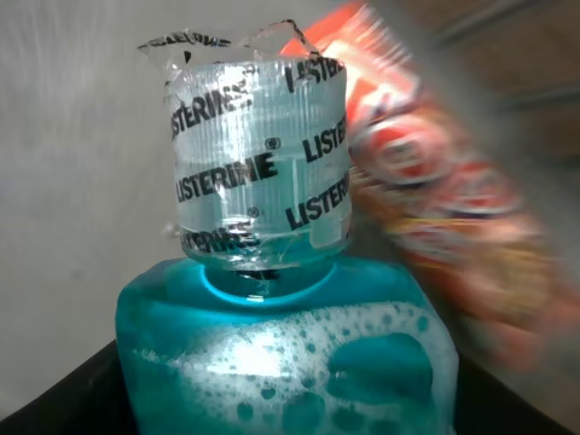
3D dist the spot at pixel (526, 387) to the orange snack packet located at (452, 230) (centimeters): 9.1
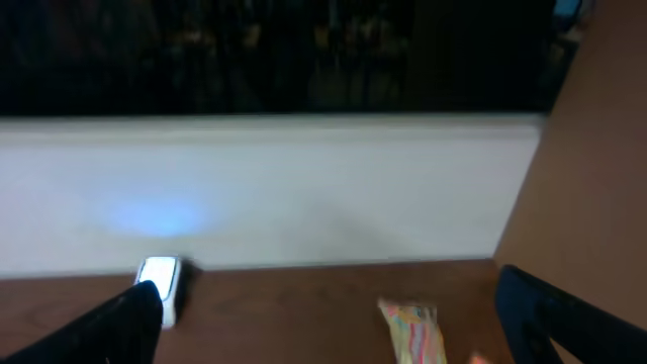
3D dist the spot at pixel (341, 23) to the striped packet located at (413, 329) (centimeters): 56.5
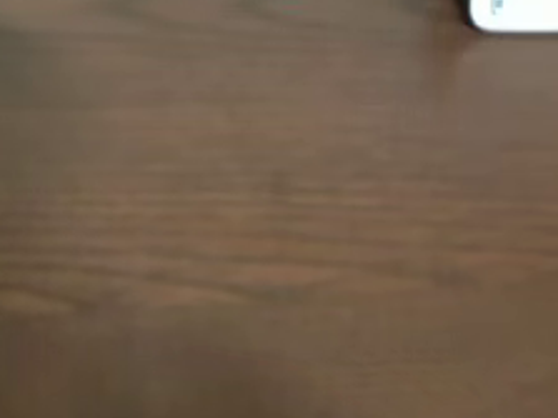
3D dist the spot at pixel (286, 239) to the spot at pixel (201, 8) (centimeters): 20.4
